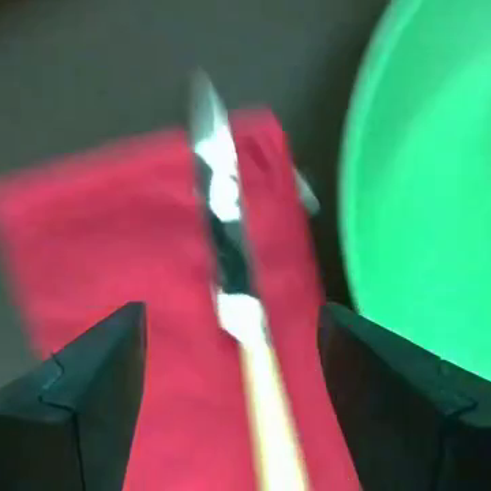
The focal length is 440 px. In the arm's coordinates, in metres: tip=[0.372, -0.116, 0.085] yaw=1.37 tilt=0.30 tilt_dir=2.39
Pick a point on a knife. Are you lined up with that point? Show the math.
Knife: pixel (228, 285)
Going straight down, the gripper lands at: (194, 280)
Offset right in the image ≈ 0.014 m
Offset up in the image ≈ -0.002 m
Image right, in the arm's axes = (cos(yaw), sin(yaw)) = (cos(1.37), sin(1.37)) = (0.199, 0.980)
Image up, in the arm's axes = (-sin(yaw), cos(yaw)) = (-0.980, 0.199)
Move = offset right × image right + offset up × image up = 0.014 × (0.199, 0.980) + (-0.002) × (-0.980, 0.199) = (0.005, 0.013) m
New position = tip + move = (0.372, -0.116) + (0.005, 0.013) = (0.377, -0.103) m
Distance to move = √(0.005² + 0.013²) = 0.014 m
Lined up (within 0.02 m)? 0.014 < 0.02, so yes
